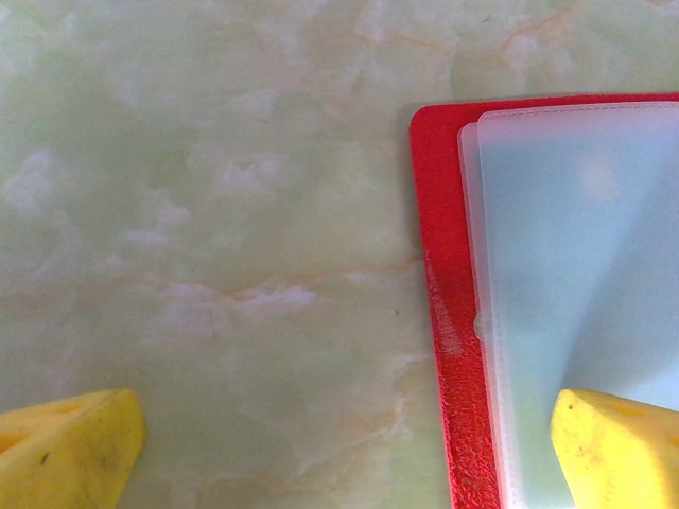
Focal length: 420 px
Operator: Is the red card holder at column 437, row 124 still farther away than 5 cm along the line the tool tip is pointing? Answer yes or no.
Robot: no
Operator: Is the wallet still farther away than 1 cm along the line the tool tip is pointing? Answer yes or no.
Robot: yes
Operator: For alignment with the red card holder, what lateral step should the arm take? (in centimetres)
Robot: right by 2.3 cm
Operator: Is the gripper currently to the right of the wallet, so that it must move left? Answer yes or no.
Robot: no
Operator: how much up/down does the arm need to go, in the gripper frame, to face the wallet straight on
(in centimetres)
Robot: up by 3.6 cm
